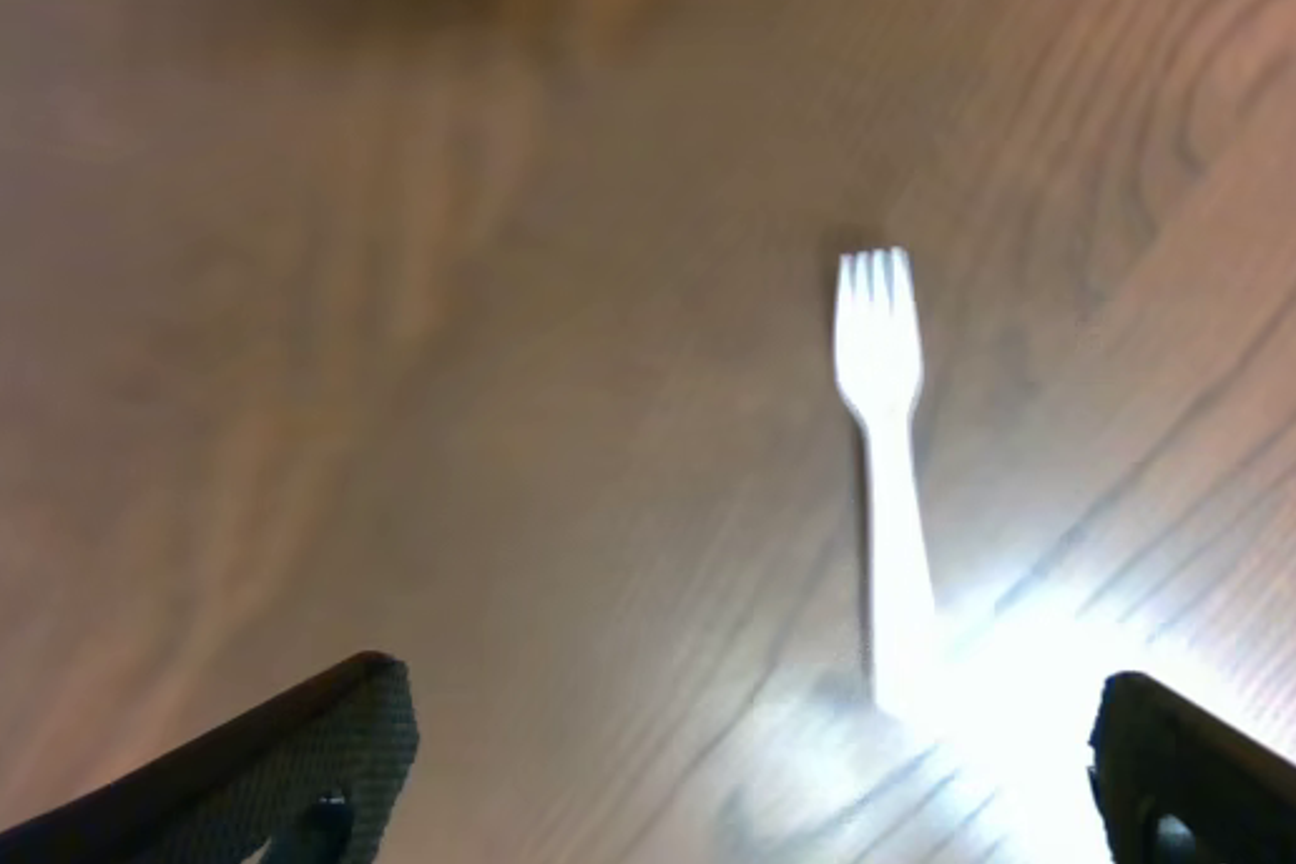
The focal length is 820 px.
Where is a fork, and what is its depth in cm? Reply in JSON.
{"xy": [880, 335], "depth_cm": 26.9}
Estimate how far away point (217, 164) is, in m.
0.260
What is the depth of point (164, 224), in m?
0.263
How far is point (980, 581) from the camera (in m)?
0.288
